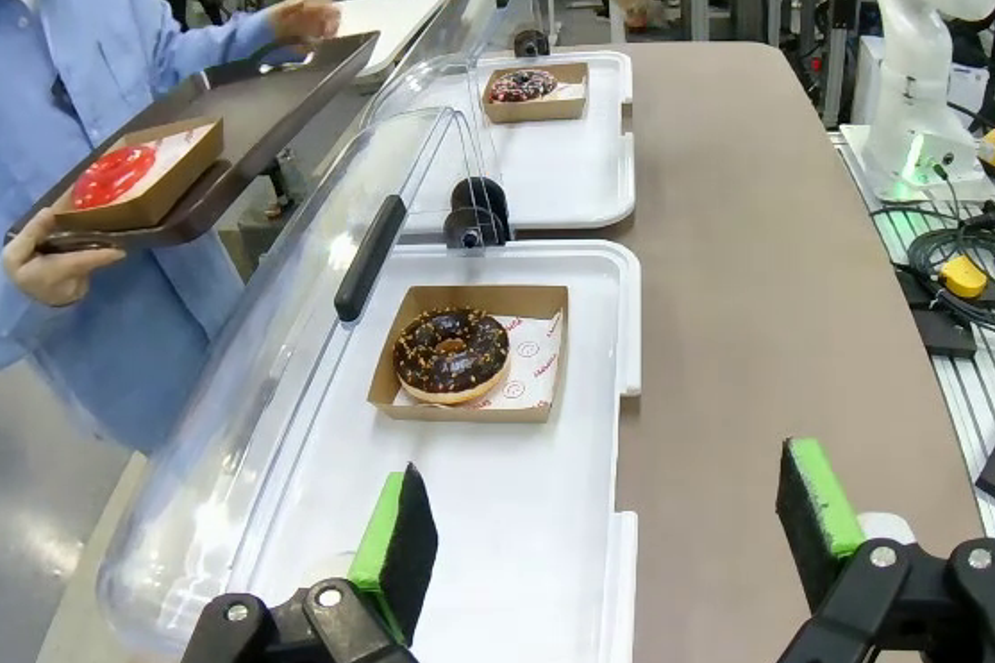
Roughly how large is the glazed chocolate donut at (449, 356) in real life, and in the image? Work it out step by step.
Actual span ≈ 8.9 cm
Edge pixels: (393, 356), (506, 356)
Span in the image = 506 - 393 = 113 px
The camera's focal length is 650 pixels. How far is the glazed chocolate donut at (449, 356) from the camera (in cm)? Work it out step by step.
Depth = focal length · actual span / span in the image = 650 · 8.9 / 113 = 51.2 cm
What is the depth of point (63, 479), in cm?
145.5
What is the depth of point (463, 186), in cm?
61.0
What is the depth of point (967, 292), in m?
0.690
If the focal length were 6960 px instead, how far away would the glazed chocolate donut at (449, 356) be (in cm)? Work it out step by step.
Depth = focal length · actual span / span in the image = 6960 · 8.9 / 113 = 548.2 cm
